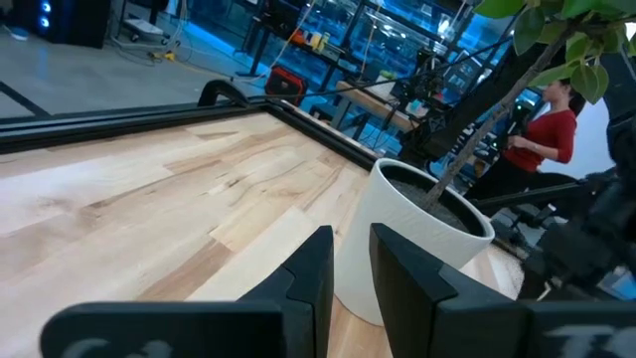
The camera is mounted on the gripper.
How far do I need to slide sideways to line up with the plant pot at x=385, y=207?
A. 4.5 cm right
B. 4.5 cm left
A

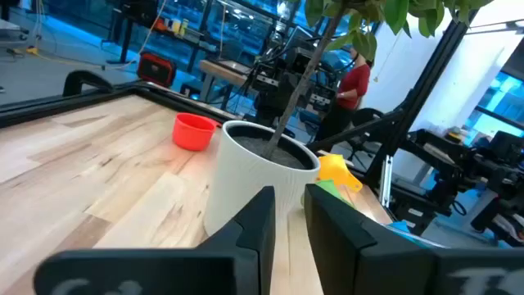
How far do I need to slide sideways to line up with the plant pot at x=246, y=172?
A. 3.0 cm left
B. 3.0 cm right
A

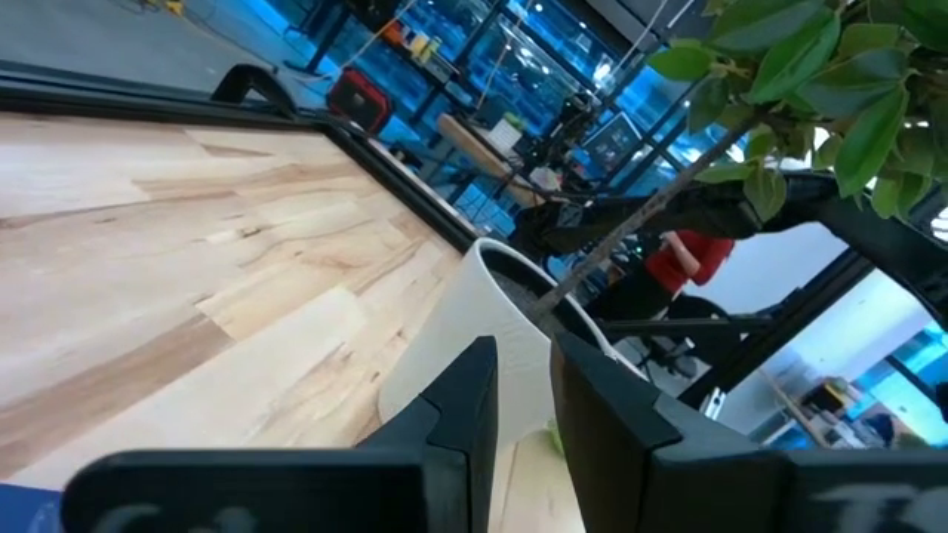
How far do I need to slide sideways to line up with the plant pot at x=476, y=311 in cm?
1.2 cm left.

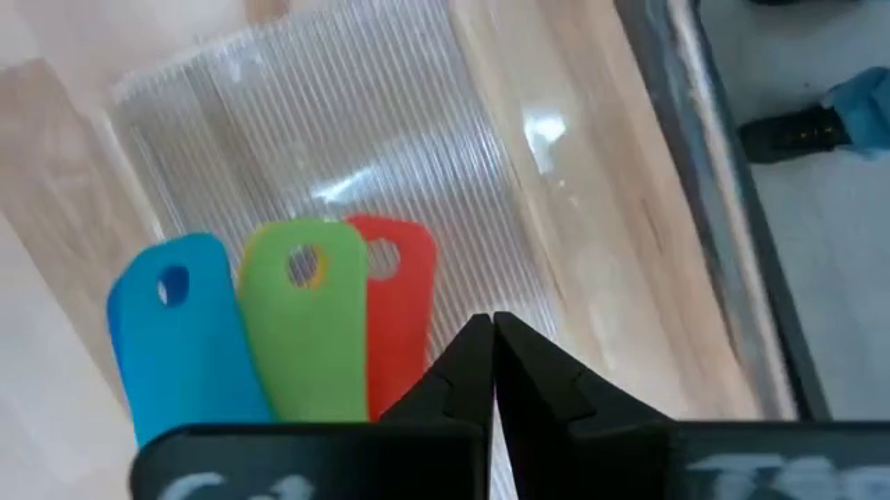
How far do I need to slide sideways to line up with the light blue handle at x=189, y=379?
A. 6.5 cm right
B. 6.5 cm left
B

